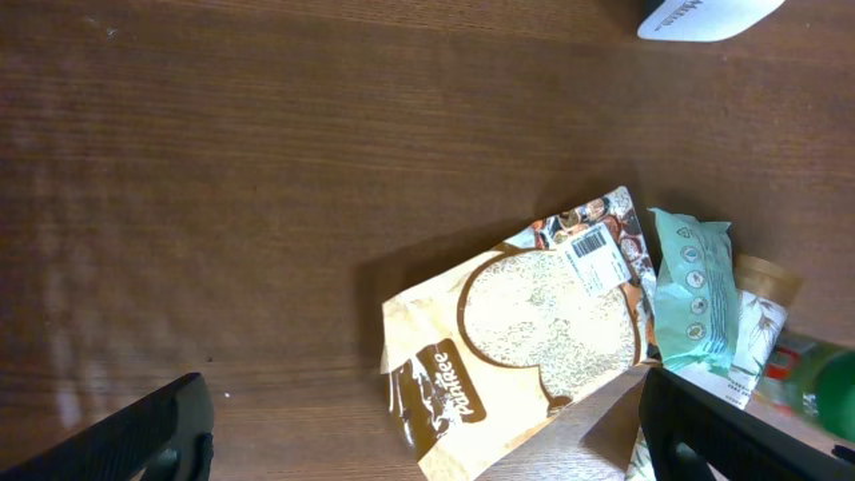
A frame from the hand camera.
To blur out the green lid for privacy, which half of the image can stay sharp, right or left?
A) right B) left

B

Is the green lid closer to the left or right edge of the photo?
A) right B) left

A

